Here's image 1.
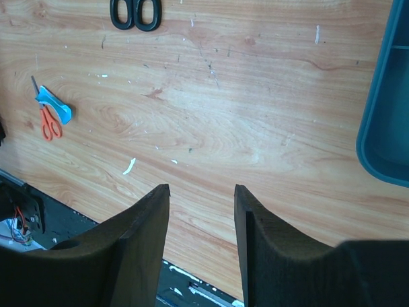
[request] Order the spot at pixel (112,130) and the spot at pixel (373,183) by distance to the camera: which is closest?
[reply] the spot at pixel (373,183)
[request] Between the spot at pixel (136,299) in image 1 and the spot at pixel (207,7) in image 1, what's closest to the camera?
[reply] the spot at pixel (136,299) in image 1
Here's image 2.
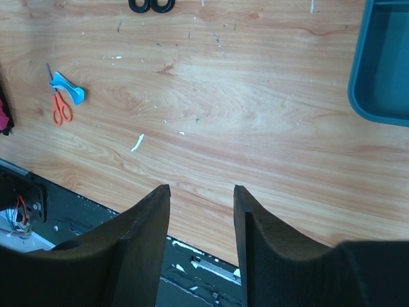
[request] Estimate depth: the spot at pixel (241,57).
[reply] roughly 10.7 inches
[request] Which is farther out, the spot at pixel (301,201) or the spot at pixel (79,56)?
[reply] the spot at pixel (79,56)
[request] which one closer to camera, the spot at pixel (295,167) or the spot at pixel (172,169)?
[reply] the spot at pixel (295,167)
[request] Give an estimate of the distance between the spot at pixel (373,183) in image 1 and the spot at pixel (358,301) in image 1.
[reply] roughly 8.1 inches
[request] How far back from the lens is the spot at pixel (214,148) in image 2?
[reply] roughly 12.2 inches
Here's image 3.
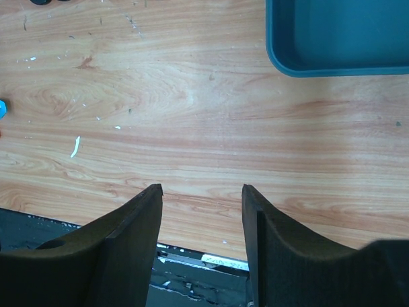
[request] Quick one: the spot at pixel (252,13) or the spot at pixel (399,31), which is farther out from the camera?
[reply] the spot at pixel (252,13)
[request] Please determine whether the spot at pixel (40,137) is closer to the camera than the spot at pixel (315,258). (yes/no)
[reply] no
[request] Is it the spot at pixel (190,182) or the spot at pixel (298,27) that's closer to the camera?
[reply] the spot at pixel (298,27)
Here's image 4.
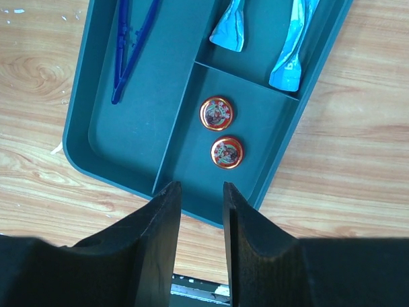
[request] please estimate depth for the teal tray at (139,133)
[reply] roughly 9.4 inches
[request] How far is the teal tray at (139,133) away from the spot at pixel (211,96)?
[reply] roughly 2.7 inches
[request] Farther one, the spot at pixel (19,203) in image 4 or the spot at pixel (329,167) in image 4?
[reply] the spot at pixel (19,203) in image 4
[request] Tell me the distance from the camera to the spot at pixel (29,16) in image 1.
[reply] roughly 14.4 inches
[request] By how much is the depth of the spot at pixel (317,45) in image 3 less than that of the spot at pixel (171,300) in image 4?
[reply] 2.9 inches
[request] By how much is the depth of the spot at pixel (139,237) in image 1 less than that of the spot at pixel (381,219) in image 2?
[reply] 5.9 inches
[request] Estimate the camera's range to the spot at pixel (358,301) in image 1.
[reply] roughly 1.2 inches
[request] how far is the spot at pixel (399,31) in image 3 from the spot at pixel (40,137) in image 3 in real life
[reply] roughly 14.9 inches
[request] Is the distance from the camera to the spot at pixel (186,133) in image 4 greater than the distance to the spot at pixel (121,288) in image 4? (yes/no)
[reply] yes
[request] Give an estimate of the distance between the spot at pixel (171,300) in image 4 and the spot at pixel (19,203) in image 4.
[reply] roughly 6.8 inches
